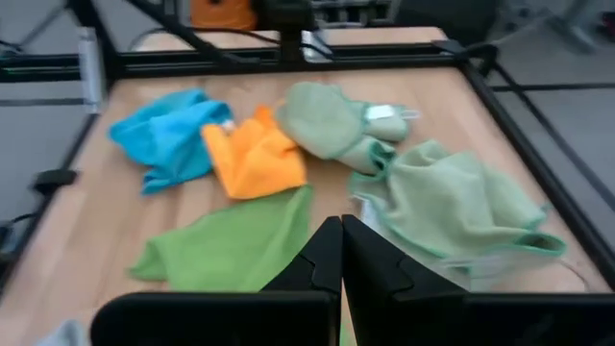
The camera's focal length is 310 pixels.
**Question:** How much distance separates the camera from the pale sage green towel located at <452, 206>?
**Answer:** 38.5 centimetres

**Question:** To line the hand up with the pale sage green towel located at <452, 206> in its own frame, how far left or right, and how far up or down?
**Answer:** right by 16.6 centimetres, down by 11.6 centimetres

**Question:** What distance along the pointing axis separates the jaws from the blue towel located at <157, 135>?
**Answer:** 35.7 centimetres

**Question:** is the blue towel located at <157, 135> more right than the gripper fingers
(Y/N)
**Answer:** N

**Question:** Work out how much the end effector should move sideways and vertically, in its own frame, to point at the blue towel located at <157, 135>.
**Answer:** left by 23.8 centimetres, down by 5.1 centimetres

